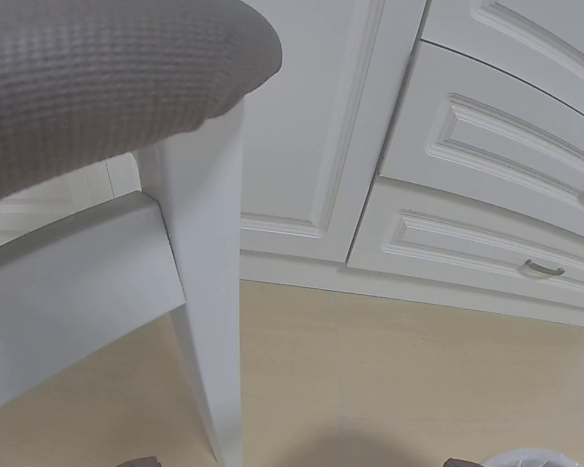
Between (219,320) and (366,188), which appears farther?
(366,188)

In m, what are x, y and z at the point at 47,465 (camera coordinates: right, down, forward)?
(-0.342, 0.289, 0.270)

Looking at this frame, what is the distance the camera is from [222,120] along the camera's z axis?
82 mm

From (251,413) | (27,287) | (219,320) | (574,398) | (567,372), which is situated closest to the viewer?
(27,287)

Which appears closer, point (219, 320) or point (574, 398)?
point (219, 320)

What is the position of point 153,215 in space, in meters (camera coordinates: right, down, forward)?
(-0.040, -0.007, 0.088)

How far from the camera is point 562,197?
41.3 centimetres

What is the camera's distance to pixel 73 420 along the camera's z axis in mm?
331

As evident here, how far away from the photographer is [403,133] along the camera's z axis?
396 millimetres

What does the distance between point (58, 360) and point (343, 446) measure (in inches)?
16.16

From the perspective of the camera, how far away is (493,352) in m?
0.53

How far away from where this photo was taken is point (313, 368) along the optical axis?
0.46 metres

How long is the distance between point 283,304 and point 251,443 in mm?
266

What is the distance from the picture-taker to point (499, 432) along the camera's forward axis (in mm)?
390

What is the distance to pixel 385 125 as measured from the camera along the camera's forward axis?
402mm

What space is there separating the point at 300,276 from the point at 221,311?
1.533ft

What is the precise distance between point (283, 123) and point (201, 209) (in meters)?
0.35

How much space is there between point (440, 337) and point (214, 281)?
0.57m

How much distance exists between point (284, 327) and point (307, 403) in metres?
0.15

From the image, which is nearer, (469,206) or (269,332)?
(469,206)

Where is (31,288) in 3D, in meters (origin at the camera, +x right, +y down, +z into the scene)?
(-0.067, 0.010, 0.064)

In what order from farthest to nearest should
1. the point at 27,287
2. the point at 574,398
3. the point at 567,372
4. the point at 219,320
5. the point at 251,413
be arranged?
the point at 567,372, the point at 574,398, the point at 251,413, the point at 219,320, the point at 27,287

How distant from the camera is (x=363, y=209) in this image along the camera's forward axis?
0.49m
